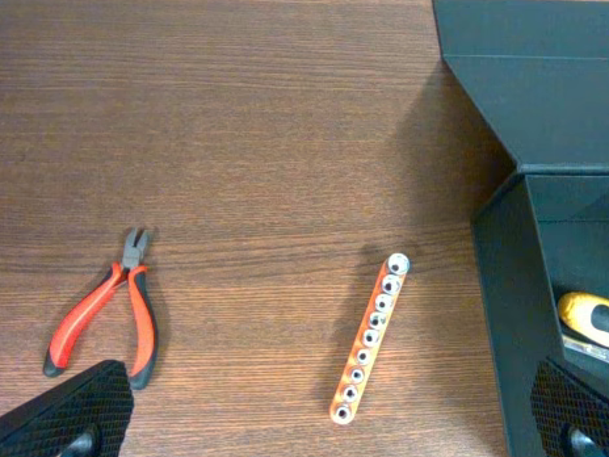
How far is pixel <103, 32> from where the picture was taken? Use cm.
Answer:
39.3 cm
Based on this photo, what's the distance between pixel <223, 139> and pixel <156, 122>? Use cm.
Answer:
5.7 cm
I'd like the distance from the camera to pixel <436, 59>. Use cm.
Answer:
39.2 cm
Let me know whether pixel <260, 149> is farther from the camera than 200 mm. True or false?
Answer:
true
